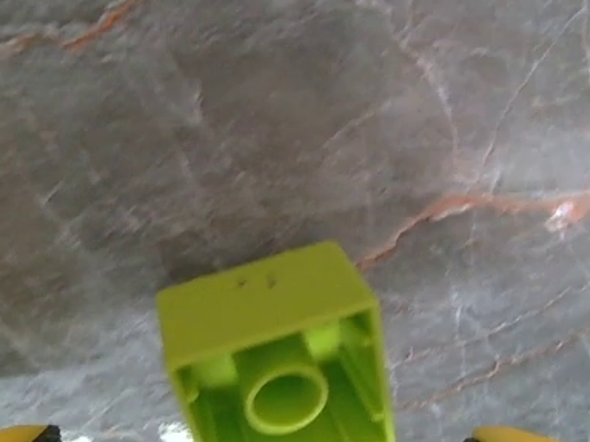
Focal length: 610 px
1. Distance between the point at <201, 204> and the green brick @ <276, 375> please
30mm
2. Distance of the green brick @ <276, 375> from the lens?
90mm
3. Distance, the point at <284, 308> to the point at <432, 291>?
43mm
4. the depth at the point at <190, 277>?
104mm
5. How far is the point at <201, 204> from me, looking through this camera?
99mm
